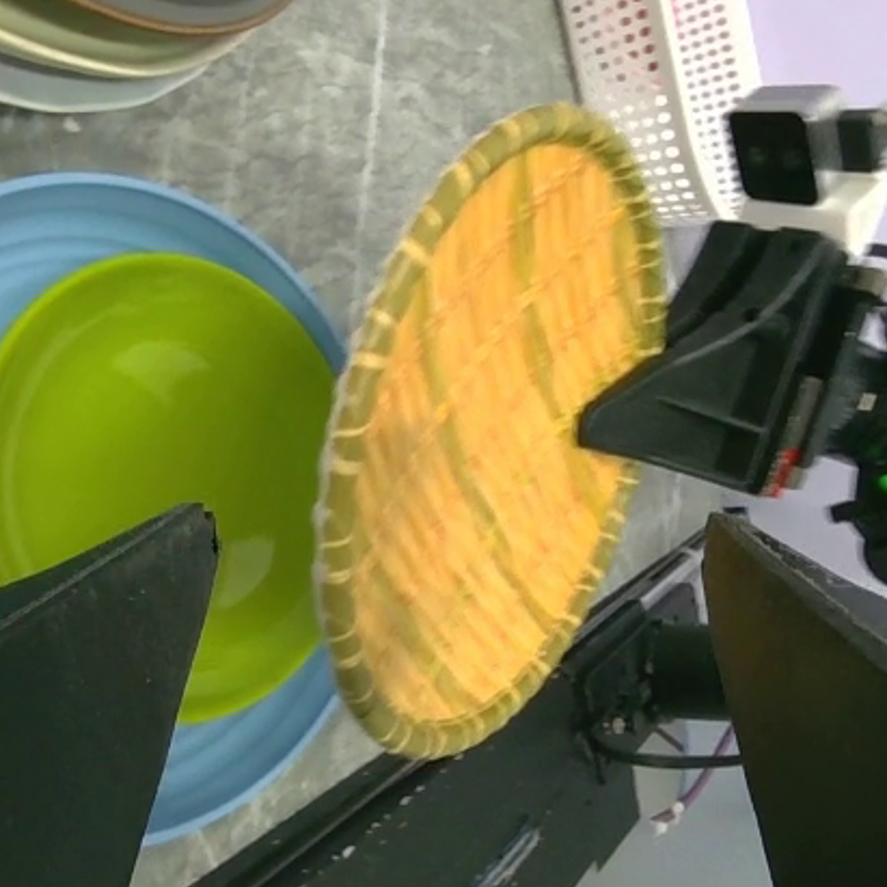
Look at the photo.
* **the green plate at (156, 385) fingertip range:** 17.0 centimetres
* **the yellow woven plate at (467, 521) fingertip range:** 8.5 centimetres
